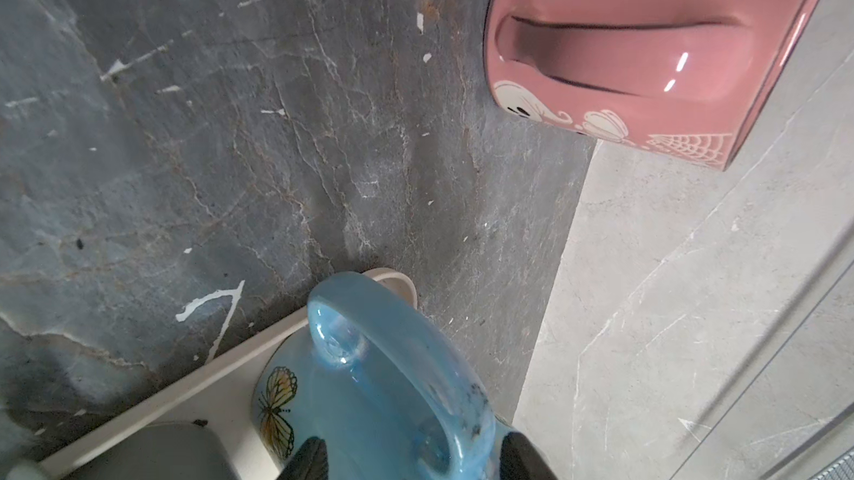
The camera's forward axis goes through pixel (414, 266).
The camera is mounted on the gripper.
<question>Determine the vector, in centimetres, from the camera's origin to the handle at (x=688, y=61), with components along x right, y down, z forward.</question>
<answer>7.8, -5.1, 10.3</answer>
